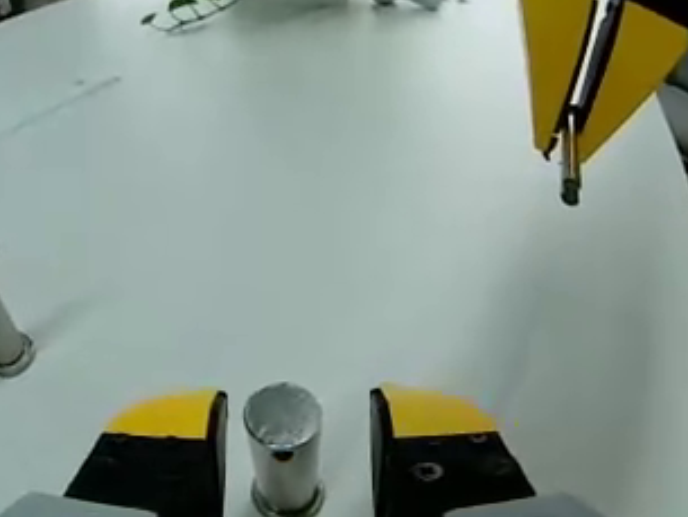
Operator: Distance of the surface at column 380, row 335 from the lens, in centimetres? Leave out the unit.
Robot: 21.8
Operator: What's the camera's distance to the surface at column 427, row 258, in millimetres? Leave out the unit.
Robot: 258
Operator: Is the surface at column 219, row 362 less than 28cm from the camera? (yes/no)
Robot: Yes.
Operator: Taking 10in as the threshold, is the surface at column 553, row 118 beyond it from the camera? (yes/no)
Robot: No.
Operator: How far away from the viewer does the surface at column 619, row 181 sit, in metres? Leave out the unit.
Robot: 0.330
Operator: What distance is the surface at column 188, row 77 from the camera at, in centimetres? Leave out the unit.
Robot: 44.2
